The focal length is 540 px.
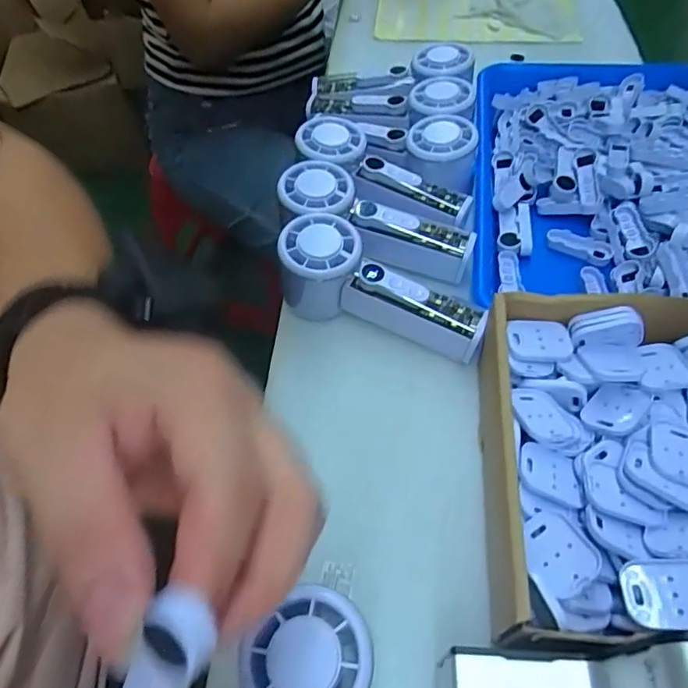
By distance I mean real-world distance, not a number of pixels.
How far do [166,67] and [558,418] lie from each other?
2.431 ft

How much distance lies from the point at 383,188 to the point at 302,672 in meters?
0.338

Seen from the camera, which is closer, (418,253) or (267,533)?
(267,533)

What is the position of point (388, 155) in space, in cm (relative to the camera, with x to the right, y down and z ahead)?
(3.7, -15.7, 44.8)

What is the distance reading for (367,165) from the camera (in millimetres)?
432

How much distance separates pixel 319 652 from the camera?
0.230 m

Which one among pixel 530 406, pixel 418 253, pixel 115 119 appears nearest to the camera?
pixel 530 406

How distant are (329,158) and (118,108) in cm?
157.5

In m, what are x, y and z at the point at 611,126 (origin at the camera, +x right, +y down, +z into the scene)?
(0.220, -0.179, 0.441)

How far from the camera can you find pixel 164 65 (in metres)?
0.767

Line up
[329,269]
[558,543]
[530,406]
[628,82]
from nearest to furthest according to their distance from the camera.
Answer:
[558,543]
[530,406]
[329,269]
[628,82]

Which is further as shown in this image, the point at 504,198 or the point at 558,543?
the point at 504,198

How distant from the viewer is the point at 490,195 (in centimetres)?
45.0

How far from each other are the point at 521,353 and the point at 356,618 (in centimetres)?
17.8

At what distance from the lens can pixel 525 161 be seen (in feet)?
1.542

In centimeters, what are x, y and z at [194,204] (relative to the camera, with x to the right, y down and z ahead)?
(-25.1, -23.4, 90.0)

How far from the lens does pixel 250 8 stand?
78.4 cm

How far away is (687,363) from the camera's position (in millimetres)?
311

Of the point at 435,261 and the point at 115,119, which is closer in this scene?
the point at 435,261

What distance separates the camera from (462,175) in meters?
0.430

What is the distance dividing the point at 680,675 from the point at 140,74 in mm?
1818

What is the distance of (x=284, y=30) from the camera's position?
31.52 inches

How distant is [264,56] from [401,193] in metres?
0.496
